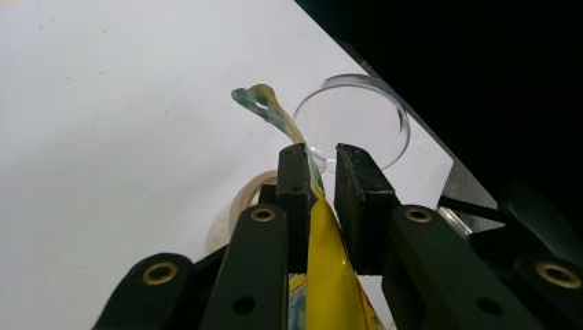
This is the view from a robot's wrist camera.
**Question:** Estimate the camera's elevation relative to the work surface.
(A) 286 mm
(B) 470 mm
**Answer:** (A)

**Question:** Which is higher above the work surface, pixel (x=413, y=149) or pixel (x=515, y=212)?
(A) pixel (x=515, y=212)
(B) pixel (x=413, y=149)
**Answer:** (A)

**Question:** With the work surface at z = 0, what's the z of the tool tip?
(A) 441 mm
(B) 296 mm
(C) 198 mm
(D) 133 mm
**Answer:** (C)

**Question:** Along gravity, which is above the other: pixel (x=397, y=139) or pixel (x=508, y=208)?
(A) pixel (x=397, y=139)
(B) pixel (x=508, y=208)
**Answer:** (A)

